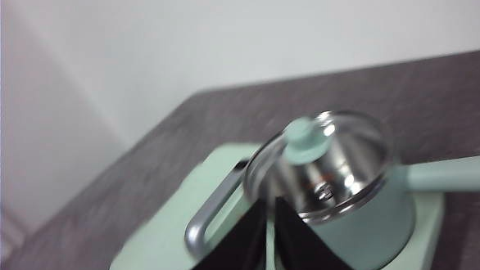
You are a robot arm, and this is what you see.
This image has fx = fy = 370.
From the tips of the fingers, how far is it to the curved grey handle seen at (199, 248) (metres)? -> about 0.300 metres
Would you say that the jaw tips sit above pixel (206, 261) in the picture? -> yes
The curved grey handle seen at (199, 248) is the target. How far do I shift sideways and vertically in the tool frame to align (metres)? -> left by 0.074 metres, down by 0.196 metres
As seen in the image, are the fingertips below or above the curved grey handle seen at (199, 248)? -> above
